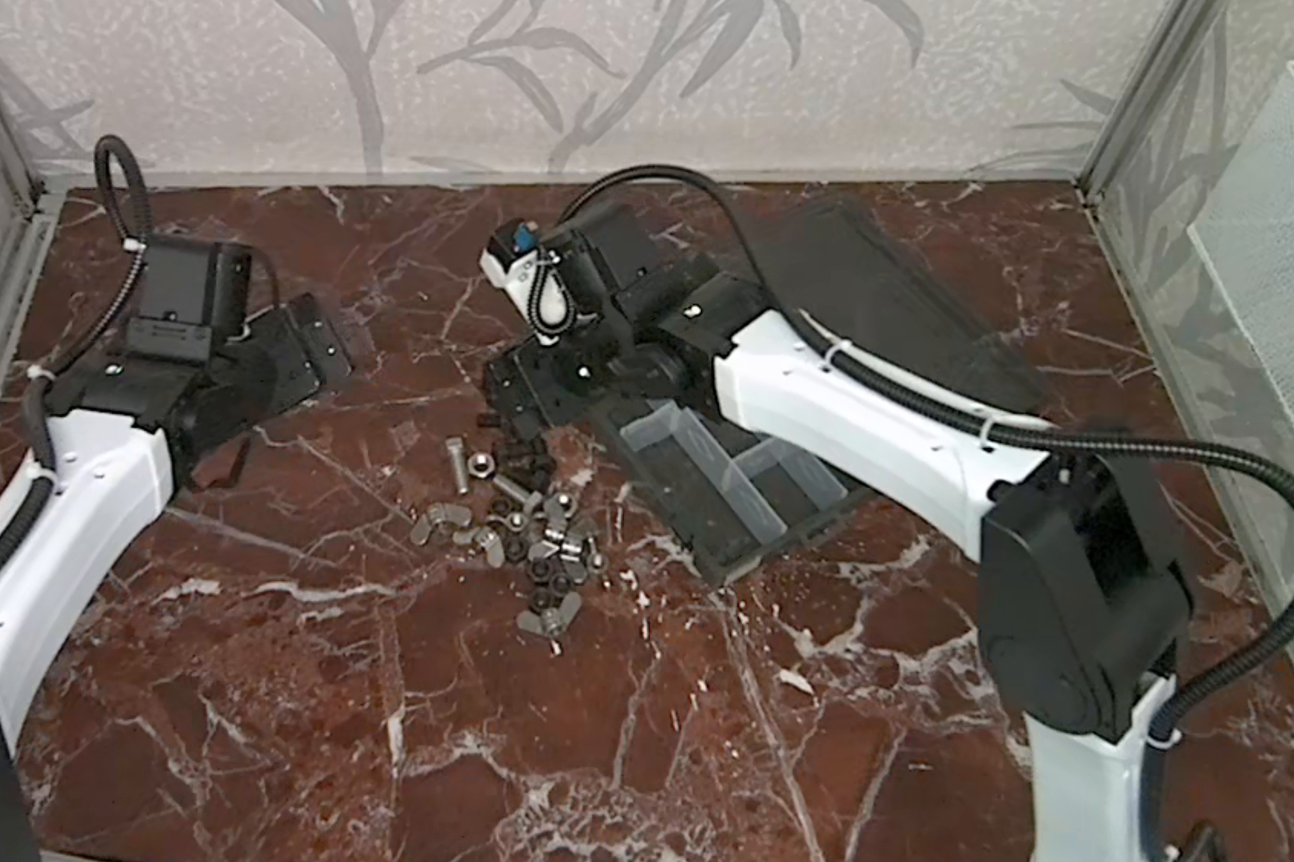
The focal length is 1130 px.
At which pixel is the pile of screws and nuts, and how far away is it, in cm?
(515, 516), 96.9 cm
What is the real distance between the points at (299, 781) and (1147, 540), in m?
0.607
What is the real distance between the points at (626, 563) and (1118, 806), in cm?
43.2
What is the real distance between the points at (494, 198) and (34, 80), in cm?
49.4
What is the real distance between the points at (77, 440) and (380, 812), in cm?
42.1
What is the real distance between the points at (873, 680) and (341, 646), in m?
0.425
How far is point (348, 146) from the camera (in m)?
1.253
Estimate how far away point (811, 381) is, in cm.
60.7
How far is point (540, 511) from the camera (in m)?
0.969
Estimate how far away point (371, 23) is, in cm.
112.9
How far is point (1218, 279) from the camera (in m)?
0.898
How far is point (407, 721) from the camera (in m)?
0.871
